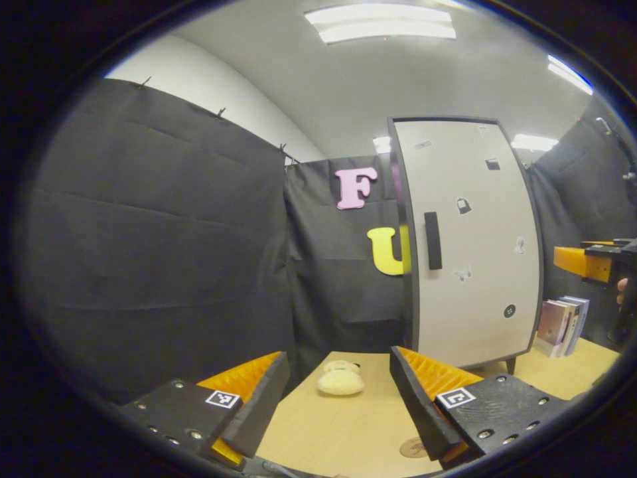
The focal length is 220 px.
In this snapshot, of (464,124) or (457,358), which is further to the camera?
(464,124)

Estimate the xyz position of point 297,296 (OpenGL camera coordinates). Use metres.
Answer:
(-0.121, -0.362, -1.139)

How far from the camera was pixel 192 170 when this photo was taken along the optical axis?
0.764 m

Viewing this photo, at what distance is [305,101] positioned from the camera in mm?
2071

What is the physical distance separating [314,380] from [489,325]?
24.19 inches

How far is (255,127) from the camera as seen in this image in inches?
65.96

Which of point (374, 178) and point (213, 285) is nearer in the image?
point (213, 285)

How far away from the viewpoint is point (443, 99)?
1721 mm

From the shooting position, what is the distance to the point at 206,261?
0.776 meters

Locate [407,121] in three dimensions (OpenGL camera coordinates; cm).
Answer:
(27.1, 43.0, -53.4)

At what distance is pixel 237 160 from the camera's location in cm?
103.9

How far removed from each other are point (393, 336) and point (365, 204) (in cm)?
90.3

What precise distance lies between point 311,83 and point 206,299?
2.460 m

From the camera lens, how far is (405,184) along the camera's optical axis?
1.638 feet

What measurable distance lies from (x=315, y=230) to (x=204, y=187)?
0.685 meters

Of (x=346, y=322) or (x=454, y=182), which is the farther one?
(x=346, y=322)

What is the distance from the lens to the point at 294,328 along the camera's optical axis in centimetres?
110.4
